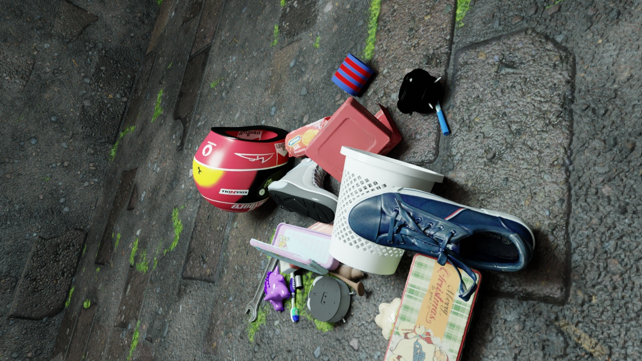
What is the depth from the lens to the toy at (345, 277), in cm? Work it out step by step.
Edges: (330, 271), (362, 296)
Real span across the line of sight ≈ 8.4 cm
Span in pixels = √((362 − 330)² + (296 − 271)²) = 41 px
Focal length ≈ 460 px
Depth = focal length × real span ÷ span in pixels = 460 × 8.4 ÷ 41 = 94.2 cm
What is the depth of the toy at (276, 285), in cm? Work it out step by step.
Edges: (277, 266), (275, 310)
Real span across the line of sight ≈ 10.8 cm
Span in pixels = √((277 − 275)² + (310 − 266)²) = 44 px
Depth = focal length × real span ÷ span in pixels = 460 × 10.8 ÷ 44 = 112.9 cm
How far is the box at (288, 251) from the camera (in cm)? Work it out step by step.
Edges: (251, 238), (336, 267)
Real span across the line of sight ≈ 19.7 cm
Span in pixels = √((336 − 251)² + (267 − 238)²) = 90 px
Depth = focal length × real span ÷ span in pixels = 460 × 19.7 ÷ 90 = 100.7 cm
